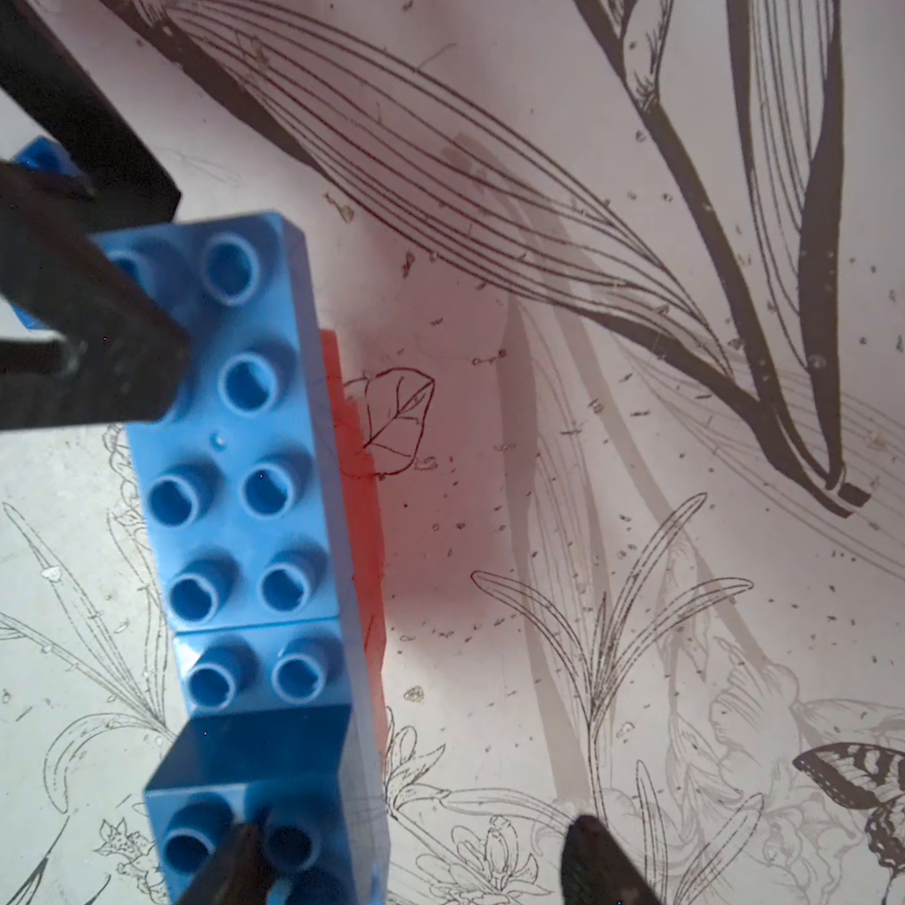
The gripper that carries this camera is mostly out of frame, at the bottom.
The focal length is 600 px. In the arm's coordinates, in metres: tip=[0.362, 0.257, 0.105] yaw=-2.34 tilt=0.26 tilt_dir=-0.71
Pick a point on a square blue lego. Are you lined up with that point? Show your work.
Square blue lego: at (273, 766)
Where the gripper would land: (426, 618)
Gap right in the image ≈ -0.024 m
Gap up in the image ≈ 0.012 m, after correcting for the viewing angle (in raw pixels, the point is below the landing spot)
Image right, in the arm's axes = (cos(yaw), sin(yaw)) = (cos(-2.34), sin(-2.34)) = (-0.696, -0.718)
Image up, in the arm's axes = (-sin(yaw), cos(yaw)) = (0.718, -0.696)
Move = gap right * image right + gap up * image up = -0.024 * (-0.696, -0.718) + 0.012 * (0.718, -0.696) = (0.025, 0.009) m
Target = tip + move = (0.362, 0.257) + (0.025, 0.009) = (0.387, 0.266) m
Distance to move = sqrt(0.025^2 + 0.009^2) = 0.027 m
Lined up (within 0.02 m)? 0.027 >= 0.02, so no
